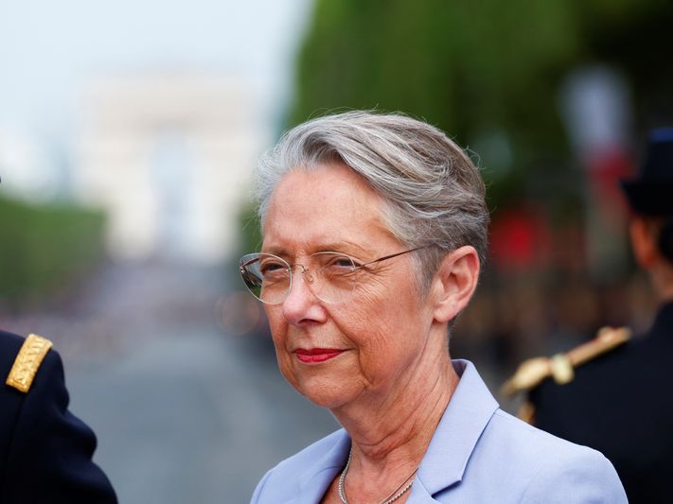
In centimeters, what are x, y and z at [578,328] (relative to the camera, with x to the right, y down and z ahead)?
(510, 161, 5159)

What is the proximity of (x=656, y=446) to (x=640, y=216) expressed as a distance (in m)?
0.86

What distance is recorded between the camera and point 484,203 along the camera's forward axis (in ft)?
15.2

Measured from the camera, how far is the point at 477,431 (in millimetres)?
4361

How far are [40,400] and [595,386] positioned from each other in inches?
69.0

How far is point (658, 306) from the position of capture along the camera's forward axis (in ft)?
20.7

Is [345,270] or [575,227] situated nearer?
[345,270]

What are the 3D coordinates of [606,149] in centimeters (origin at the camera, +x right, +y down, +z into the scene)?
(501, -190, 4555)

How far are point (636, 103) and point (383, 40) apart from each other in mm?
4720

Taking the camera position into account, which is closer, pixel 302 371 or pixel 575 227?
pixel 302 371

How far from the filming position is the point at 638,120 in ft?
142

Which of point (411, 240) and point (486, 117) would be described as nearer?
point (411, 240)

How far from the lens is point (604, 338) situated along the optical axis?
6327 mm

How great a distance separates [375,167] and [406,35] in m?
34.4

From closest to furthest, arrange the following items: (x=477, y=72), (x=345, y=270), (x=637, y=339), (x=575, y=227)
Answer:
(x=345, y=270)
(x=637, y=339)
(x=477, y=72)
(x=575, y=227)

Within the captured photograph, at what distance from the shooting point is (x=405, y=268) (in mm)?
4379

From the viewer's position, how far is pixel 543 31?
29.6 meters

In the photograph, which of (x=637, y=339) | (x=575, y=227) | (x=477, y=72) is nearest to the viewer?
(x=637, y=339)

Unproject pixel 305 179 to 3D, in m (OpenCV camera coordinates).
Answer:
(-0.06, -0.13, 4.47)

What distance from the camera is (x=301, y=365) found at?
14.6ft

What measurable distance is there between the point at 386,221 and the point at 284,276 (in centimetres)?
30

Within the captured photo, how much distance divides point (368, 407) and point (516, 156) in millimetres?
41449

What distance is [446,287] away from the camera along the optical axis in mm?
4560
